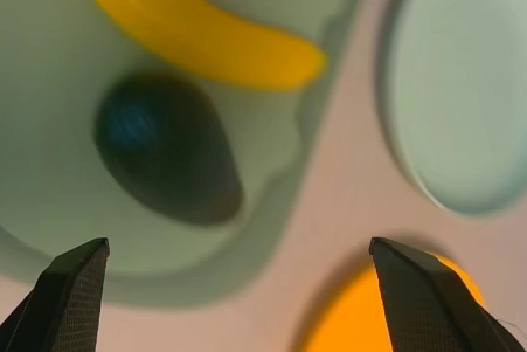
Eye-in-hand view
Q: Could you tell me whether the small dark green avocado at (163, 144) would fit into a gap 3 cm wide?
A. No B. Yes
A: A
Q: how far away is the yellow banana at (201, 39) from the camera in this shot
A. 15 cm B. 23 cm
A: B
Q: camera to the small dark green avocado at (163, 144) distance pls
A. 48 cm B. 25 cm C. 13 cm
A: B
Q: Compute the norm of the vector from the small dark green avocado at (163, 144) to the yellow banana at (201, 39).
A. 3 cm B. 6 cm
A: B
